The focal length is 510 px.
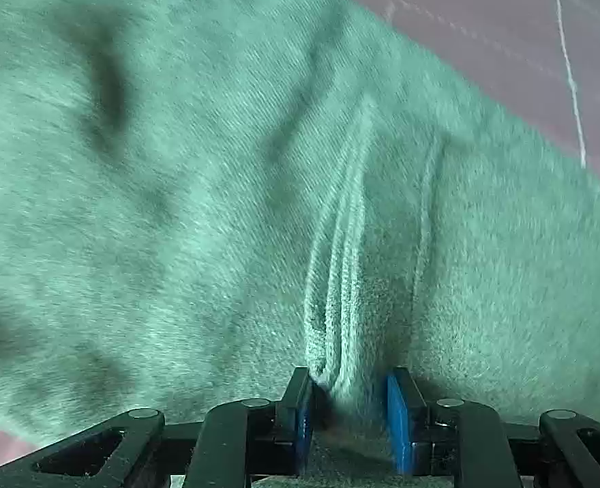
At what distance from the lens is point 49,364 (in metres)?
0.14

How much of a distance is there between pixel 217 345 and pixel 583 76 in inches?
14.23

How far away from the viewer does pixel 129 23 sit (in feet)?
0.77

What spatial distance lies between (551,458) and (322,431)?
0.08 meters

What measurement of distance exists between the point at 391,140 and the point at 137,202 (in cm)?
11.6

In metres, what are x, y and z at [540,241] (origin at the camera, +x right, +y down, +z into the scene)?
(0.112, -0.001, 0.219)

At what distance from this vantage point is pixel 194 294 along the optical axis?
0.17 metres

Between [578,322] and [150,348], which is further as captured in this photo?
[578,322]

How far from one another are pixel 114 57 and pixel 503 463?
228 mm

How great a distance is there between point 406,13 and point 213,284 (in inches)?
9.89

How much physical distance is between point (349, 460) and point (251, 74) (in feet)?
0.59

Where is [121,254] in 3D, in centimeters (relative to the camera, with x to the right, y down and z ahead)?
(-6.5, 0.4, 17.6)

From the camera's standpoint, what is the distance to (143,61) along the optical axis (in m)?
0.23

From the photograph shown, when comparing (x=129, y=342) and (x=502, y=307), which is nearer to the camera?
(x=129, y=342)

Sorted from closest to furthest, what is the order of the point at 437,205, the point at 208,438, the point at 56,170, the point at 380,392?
the point at 208,438, the point at 380,392, the point at 56,170, the point at 437,205

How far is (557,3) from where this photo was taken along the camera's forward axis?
414mm

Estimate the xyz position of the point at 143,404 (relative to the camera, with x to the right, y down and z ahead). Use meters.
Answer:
(-0.051, 0.050, 0.152)

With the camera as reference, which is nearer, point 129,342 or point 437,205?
point 129,342

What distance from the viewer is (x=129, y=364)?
0.16m

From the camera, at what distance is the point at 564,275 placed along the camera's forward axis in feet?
0.70

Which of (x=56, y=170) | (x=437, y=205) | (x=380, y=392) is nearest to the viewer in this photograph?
(x=380, y=392)

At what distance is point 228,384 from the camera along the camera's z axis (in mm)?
161

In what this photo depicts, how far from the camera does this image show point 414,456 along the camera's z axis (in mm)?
103
